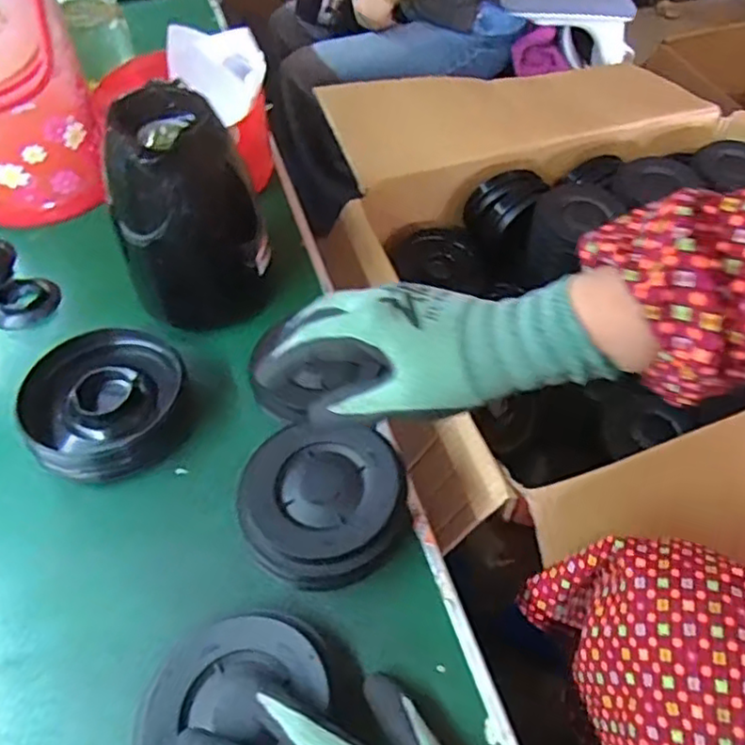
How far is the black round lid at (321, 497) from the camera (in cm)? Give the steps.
Edge pixels: (235, 507), (406, 507)
Real span ≈ 12.7 cm
Span in the image = 406 − 235 = 171 px
Focal length ≈ 640 px
Depth = focal length × real span ÷ span in the image = 640 × 12.7 ÷ 171 = 47.5 cm
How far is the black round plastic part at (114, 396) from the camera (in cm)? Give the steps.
Edge pixels: (15, 405), (191, 405)
Real span ≈ 14.5 cm
Span in the image = 191 − 15 = 176 px
Depth = focal length × real span ÷ span in the image = 640 × 14.5 ÷ 176 = 52.7 cm
